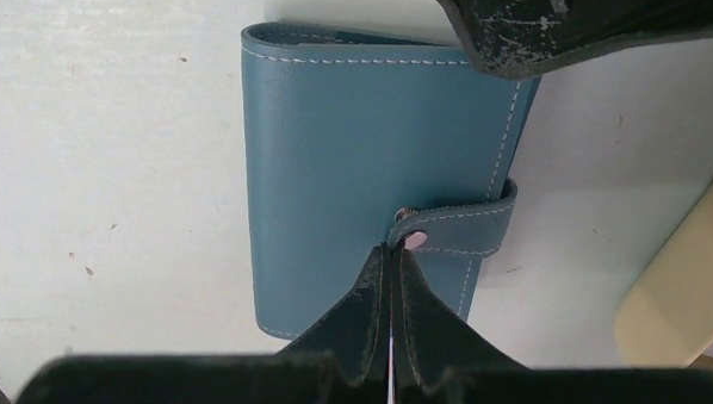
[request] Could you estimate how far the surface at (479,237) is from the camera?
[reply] 15.3cm.
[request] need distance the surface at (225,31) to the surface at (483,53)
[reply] 6.6cm.
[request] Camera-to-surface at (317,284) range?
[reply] 16.9cm.
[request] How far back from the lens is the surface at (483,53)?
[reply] 10.5cm.
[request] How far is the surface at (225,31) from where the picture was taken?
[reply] 13.1cm.
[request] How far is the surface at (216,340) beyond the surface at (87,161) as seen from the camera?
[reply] 6.0cm.
